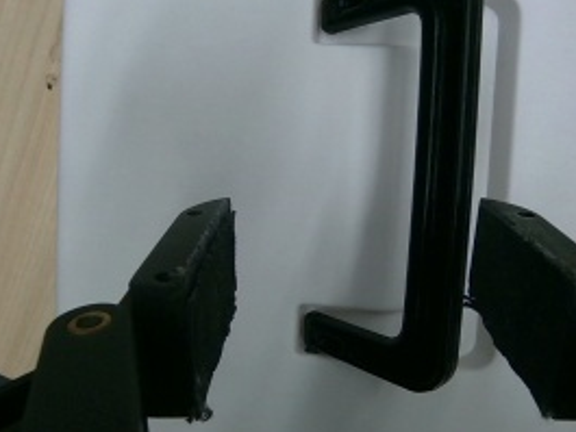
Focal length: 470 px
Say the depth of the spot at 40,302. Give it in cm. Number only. 19.5
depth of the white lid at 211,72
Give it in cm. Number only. 14.5
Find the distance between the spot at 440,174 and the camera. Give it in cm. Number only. 11.0
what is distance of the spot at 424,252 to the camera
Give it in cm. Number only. 11.3
